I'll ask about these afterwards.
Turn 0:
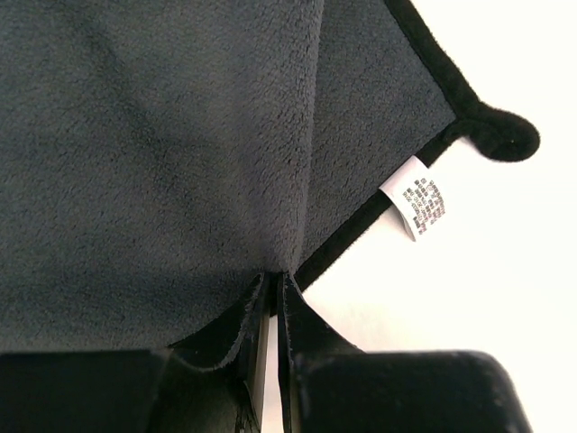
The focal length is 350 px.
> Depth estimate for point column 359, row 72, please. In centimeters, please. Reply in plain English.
Looks like 14.6 cm.
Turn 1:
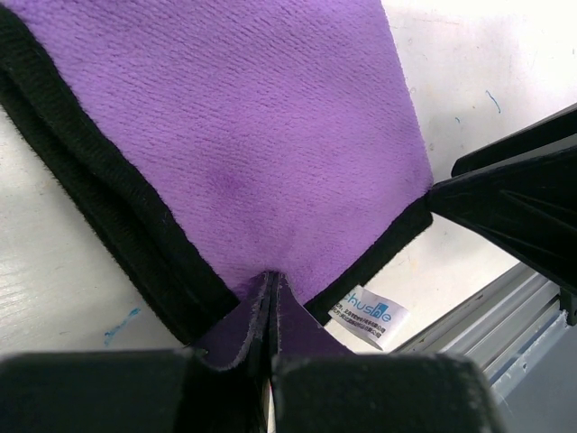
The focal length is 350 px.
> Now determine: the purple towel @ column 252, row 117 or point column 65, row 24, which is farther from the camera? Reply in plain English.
The purple towel @ column 252, row 117 is the farther one.
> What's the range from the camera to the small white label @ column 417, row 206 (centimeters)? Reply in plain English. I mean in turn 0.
Estimated at 16.0 cm.
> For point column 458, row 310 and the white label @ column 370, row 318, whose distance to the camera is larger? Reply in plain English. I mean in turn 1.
Point column 458, row 310 is further.
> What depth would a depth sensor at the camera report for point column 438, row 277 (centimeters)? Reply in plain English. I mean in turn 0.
About 17.3 cm from the camera.
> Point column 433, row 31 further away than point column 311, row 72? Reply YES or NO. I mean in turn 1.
YES.
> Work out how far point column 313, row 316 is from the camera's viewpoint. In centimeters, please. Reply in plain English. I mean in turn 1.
The depth is 15.4 cm.
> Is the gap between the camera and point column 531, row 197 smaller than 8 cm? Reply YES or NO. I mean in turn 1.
NO.
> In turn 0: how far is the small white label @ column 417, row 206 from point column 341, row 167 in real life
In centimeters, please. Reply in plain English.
About 4.1 cm apart.
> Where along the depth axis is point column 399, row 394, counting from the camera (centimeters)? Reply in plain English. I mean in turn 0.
Close to 3.1 cm.
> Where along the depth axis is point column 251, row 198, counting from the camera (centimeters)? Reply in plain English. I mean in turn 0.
13.9 cm, roughly.
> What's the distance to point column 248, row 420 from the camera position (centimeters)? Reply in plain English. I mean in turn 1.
Somewhere near 5.7 cm.
